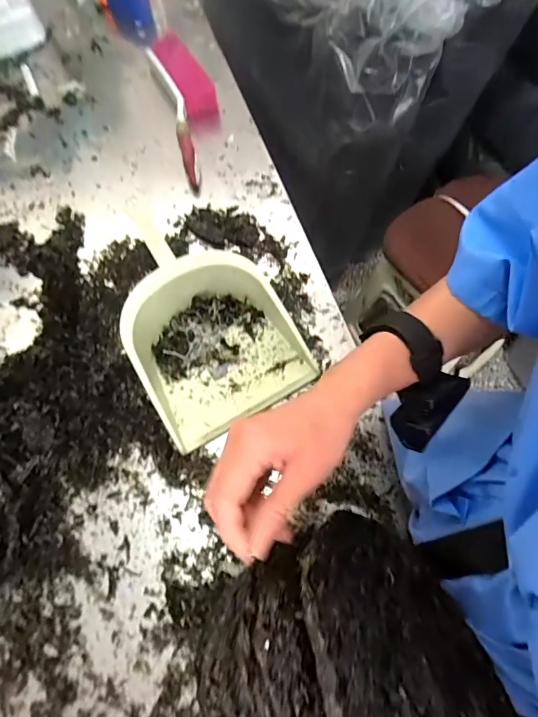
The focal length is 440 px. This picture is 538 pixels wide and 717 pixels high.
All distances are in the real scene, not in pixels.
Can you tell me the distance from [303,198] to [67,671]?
0.99 meters

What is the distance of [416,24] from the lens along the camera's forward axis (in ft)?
2.31

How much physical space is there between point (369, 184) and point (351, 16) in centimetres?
34.5

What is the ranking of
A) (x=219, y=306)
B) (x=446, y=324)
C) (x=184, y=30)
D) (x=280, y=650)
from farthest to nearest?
(x=184, y=30) > (x=219, y=306) > (x=446, y=324) > (x=280, y=650)

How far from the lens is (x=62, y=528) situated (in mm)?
579

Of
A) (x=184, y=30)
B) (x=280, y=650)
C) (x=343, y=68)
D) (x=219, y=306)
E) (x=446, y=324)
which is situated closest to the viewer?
(x=280, y=650)

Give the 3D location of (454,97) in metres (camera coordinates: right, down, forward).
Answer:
(0.383, -0.538, 0.913)

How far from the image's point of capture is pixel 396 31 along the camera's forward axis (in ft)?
2.34

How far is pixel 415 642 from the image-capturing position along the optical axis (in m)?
0.29

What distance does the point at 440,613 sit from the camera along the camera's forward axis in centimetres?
34.0

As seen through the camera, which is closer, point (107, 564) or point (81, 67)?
point (107, 564)

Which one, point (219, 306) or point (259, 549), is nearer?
point (259, 549)

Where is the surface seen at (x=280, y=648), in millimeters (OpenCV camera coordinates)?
(7, 164, 251)

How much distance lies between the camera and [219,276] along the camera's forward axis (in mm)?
632

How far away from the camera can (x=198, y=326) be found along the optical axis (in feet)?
2.16

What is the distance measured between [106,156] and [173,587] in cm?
71.7

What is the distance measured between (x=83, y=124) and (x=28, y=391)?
531 mm

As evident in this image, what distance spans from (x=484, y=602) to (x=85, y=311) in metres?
0.62

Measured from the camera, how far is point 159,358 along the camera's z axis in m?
0.65

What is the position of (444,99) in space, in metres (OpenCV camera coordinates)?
(0.362, -0.535, 0.918)

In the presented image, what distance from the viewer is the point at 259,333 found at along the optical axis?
25.87 inches

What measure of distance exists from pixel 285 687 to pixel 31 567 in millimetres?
458

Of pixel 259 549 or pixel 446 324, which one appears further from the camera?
pixel 446 324
